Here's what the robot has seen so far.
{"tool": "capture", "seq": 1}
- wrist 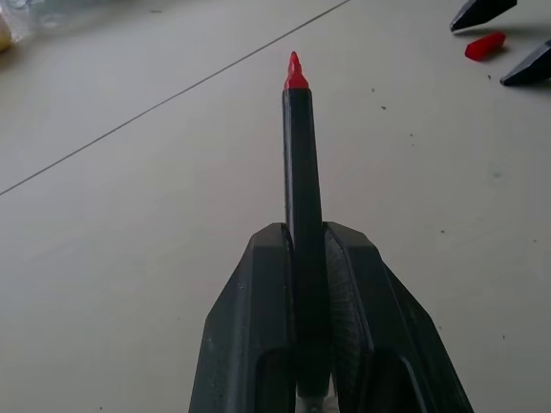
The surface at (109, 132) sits 9.1 in from the camera.
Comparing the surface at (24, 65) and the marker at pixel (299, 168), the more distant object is the surface at (24, 65).
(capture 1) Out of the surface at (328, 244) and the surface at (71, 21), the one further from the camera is the surface at (71, 21).
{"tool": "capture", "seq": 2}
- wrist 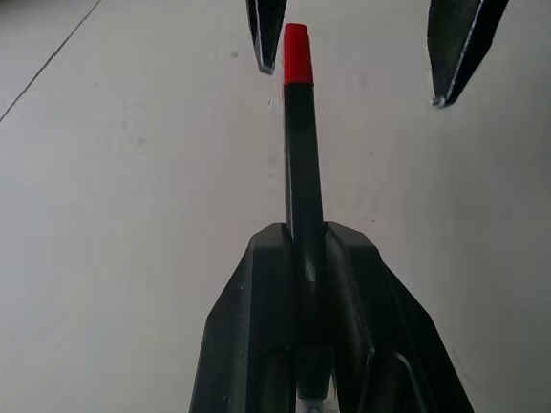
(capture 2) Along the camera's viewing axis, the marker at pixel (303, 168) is 3.9 in out.
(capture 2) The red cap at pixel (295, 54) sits 4.6 in from the camera.
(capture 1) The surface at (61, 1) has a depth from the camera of 14.3 in.
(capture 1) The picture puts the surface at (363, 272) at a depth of 2.8 in.
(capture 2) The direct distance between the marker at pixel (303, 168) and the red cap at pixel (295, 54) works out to 1.6 in.
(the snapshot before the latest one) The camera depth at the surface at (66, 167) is 8.5 in.
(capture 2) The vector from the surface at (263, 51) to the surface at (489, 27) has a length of 2.2 in.
